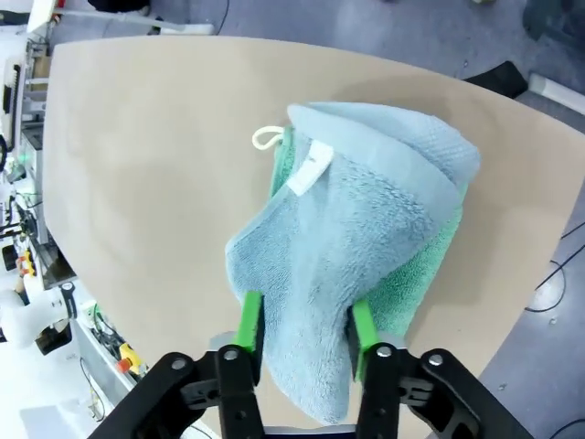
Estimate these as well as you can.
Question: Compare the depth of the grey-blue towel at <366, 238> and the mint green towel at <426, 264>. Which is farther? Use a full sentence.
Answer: Depth comparison of the grey-blue towel at <366, 238> and the mint green towel at <426, 264>: the farther is the mint green towel.

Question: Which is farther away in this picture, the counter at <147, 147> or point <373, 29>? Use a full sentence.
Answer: Of the counter at <147, 147> and point <373, 29>, the one sitting further away is point <373, 29>.

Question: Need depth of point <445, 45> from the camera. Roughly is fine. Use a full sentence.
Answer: The camera sees point <445, 45> at a depth of 92 centimeters.

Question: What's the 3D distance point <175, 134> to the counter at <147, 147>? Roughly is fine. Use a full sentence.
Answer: A straight line from point <175, 134> to the counter at <147, 147> would be 8 centimeters long.

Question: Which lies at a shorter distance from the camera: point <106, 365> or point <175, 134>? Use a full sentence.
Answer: The nearer to the camera, of point <106, 365> and point <175, 134>, is point <175, 134>.

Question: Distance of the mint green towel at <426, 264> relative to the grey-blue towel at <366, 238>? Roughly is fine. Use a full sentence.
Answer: The segment joining the grey-blue towel at <366, 238> and the mint green towel at <426, 264> has a length of 11 centimeters.

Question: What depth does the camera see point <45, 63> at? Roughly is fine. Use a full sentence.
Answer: The distance between the lens and point <45, 63> is 268 centimeters.

